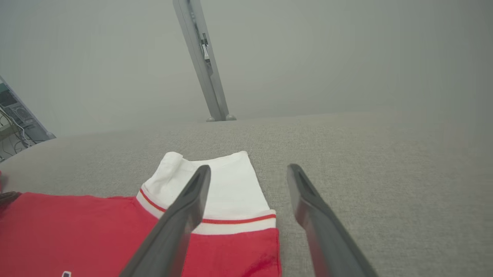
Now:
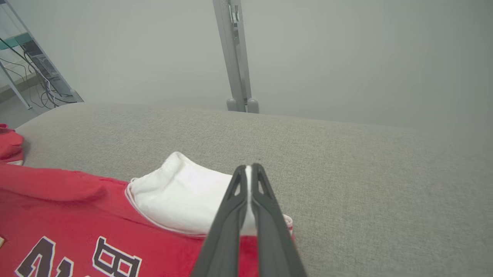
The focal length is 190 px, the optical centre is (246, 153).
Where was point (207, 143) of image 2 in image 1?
[189, 146]
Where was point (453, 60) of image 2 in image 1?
[394, 54]
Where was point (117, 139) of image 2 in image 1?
[99, 157]
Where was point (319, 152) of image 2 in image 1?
[294, 137]
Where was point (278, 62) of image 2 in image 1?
[248, 79]
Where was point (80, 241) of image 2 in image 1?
[66, 245]
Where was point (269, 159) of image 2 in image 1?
[250, 148]
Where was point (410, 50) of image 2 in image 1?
[357, 53]
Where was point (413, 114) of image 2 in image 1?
[374, 107]
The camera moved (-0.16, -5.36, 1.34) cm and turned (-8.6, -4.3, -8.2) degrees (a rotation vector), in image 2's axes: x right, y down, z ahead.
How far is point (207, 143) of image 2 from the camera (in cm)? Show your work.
Same point in image 1: (189, 146)
Lens distortion: small
Without the rotation = (189, 146) rotated by (8.6, 4.3, 8.2) degrees = (207, 110)
Parallax in y = 110 - 143 = -33 px
Pixels from centre = 110 - 153 = -43 px
Depth = (focal length * move down - pixels from centre * move ahead) / parallax = (190 * (-5.36) - (-43) * 1.34) / (-33) = (-1018.4 - (-57.62)) / (-33) = -960.78 / (-33) = 29.1 cm
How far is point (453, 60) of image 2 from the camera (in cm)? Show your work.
Same point in image 1: (394, 54)
Lens distortion: too large to triangulate
Estimated depth ~ 36.9 cm
